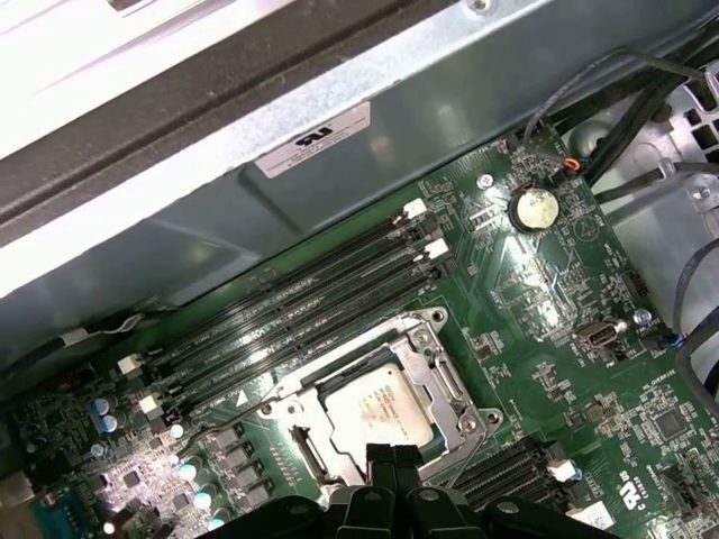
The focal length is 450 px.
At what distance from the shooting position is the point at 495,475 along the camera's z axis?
0.21 metres

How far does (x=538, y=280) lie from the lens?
21.6 cm

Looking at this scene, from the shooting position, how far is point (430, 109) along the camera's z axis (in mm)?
130

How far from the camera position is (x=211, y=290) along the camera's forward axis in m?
0.21

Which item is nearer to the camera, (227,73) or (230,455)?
(227,73)

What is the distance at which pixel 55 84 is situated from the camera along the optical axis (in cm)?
23.6

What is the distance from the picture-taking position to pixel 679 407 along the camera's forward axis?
0.701ft

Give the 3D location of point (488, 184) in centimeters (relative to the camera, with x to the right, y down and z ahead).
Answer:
(6.2, -4.4, 21.6)

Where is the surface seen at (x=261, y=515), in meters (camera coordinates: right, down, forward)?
(-0.021, 0.052, 0.095)

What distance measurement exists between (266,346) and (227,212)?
4.13 inches

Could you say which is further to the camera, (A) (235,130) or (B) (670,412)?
(B) (670,412)

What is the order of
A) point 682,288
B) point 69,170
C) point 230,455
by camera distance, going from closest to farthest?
point 69,170 < point 230,455 < point 682,288

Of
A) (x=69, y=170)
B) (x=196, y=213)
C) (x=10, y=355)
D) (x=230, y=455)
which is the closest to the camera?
(x=69, y=170)

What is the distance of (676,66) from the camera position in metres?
0.20

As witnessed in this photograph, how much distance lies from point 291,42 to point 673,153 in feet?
0.81

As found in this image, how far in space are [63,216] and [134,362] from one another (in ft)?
0.49

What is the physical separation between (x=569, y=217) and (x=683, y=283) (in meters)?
0.07

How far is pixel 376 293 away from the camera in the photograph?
0.21 meters

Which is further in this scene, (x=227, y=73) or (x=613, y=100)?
(x=613, y=100)

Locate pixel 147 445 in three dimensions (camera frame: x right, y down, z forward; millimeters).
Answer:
(-104, 83, 215)

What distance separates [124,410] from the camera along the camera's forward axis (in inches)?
8.49

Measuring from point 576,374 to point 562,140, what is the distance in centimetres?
12.2
